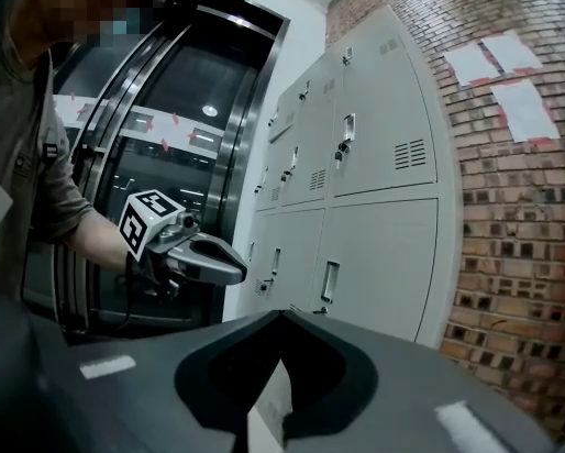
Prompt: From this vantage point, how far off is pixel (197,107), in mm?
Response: Roughly 1039 mm.

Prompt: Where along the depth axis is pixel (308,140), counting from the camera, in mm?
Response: Roughly 634 mm.

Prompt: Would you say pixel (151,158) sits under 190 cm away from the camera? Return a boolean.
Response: True

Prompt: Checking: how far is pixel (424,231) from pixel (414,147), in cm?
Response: Roughly 17.6 cm.

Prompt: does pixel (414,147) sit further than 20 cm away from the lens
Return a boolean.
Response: True

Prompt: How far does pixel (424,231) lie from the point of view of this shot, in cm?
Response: Roughly 23.9 cm.

